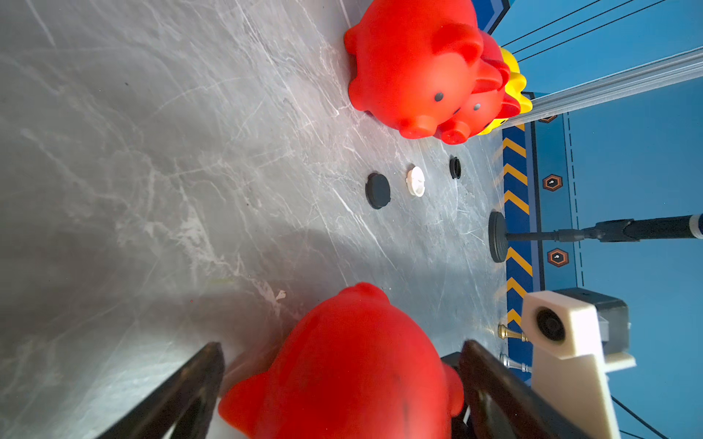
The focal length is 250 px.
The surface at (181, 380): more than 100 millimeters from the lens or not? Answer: No.
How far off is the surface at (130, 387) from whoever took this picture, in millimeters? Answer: 113 millimeters.
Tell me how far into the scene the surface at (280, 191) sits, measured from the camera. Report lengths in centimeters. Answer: 17.5 centimeters.
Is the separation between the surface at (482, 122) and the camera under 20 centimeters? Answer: No.
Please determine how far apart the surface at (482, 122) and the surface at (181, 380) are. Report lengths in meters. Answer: 0.327 meters.
